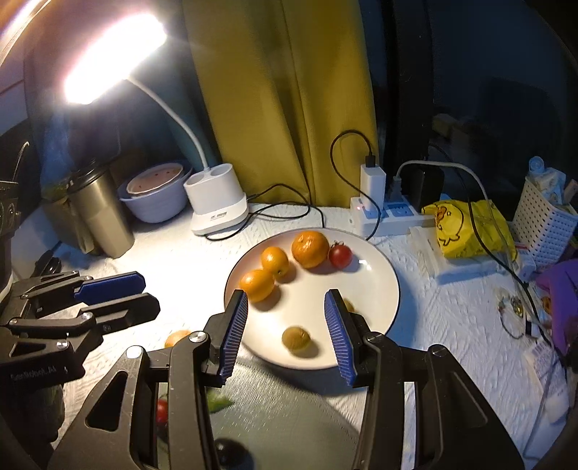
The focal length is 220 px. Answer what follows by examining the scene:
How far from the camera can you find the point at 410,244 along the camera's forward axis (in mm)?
278

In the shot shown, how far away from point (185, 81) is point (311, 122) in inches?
8.73

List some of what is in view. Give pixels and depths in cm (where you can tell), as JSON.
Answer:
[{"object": "yellow bag", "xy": [465, 228], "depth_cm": 19.9}, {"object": "cherry tomato", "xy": [340, 255], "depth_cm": 24.9}, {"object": "grey plate", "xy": [289, 404], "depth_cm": 14.9}, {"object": "white plate", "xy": [361, 289], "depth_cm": 23.1}, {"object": "power strip", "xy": [386, 213], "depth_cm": 29.9}, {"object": "white basket", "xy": [541, 224]}]

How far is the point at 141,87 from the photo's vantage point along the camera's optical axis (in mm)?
194

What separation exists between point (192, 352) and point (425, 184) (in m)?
0.32

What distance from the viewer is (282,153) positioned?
32.8cm

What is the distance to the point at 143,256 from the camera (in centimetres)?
31.9

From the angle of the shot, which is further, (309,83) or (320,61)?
(309,83)

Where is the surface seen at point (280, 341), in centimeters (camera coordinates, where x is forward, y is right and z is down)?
(19.7, -0.5, 10.0)

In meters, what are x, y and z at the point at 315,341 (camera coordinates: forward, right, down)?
(0.192, 0.027, 0.099)

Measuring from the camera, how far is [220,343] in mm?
74

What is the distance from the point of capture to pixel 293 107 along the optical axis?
0.28 meters

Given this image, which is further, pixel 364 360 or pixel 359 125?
pixel 359 125

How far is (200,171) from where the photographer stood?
37.2 centimetres

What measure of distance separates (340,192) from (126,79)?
36.3 centimetres

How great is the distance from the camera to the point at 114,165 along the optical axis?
341mm

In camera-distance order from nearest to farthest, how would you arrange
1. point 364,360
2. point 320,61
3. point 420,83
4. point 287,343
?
point 364,360
point 287,343
point 320,61
point 420,83

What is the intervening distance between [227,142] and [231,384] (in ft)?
1.14
